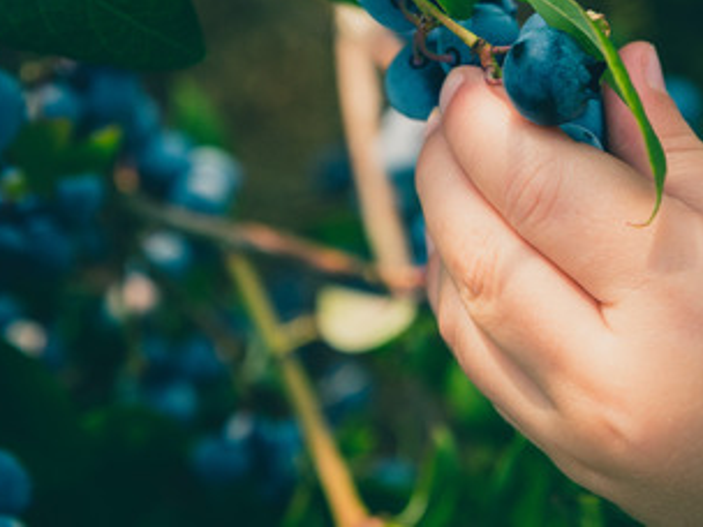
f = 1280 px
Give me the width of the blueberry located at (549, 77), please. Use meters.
approx. 0.013 meters

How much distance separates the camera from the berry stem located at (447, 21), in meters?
approx. 0.170 meters

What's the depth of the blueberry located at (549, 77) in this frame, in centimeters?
approx. 16.0 centimeters

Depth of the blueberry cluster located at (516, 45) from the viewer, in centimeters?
approx. 16.4 centimeters

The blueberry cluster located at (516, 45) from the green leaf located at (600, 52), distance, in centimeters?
approx. 1.1 centimeters

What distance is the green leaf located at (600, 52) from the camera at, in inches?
approx. 6.3 inches

